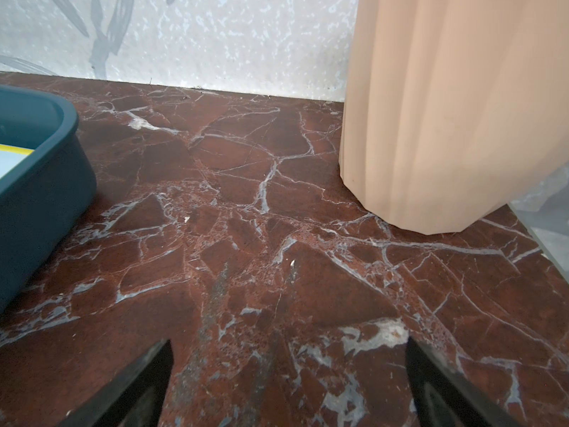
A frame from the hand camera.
Input: Estimate the distance between the camera and the point at [198, 129]. A rough figure will do. Use a full sentence.
Output: The point at [198, 129] lies at roughly 0.31 metres from the camera.
Input: Say the depth of the point at [429, 382]. A rough figure will do. Use a full sentence.
Output: The camera sees the point at [429, 382] at a depth of 0.08 metres.
Input: Tell me the distance from the camera to the point at [53, 346]. A rough figure will do. Use a full sentence.
Output: In this image, the depth of the point at [53, 346] is roughly 0.15 metres.
Input: I want the one farther from the camera, the point at [248, 349] or the point at [435, 53]. Use a full sentence.
Output: Comparing how far the point at [248, 349] and the point at [435, 53] are from the camera, the farther is the point at [248, 349].
Input: Between the point at [53, 346] and the point at [435, 53], what's the distance? A rough figure will do. Use a full sentence.
Output: As the crow flies, the point at [53, 346] to the point at [435, 53] is 0.27 metres.
Input: How far does the point at [556, 365] lie from the point of view of this shot? A rough figure will do. Use a full sentence.
Output: Relative to the camera, the point at [556, 365] sits at a depth of 0.17 metres.
